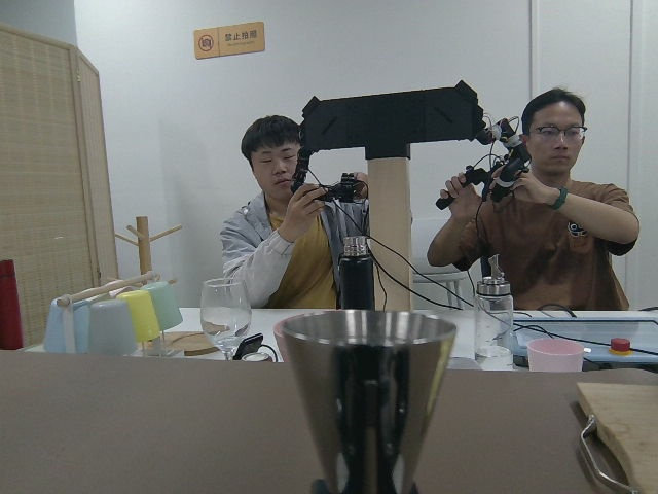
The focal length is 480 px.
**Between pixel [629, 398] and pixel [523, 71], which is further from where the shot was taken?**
pixel [523, 71]

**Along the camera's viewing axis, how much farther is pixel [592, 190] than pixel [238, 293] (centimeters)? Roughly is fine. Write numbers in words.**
seventy-six centimetres

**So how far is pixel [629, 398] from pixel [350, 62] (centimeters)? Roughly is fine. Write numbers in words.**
two hundred thirty-two centimetres

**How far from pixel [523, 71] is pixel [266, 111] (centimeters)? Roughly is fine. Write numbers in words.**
one hundred thirty-one centimetres

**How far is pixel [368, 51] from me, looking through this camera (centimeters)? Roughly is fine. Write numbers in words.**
two hundred forty-four centimetres

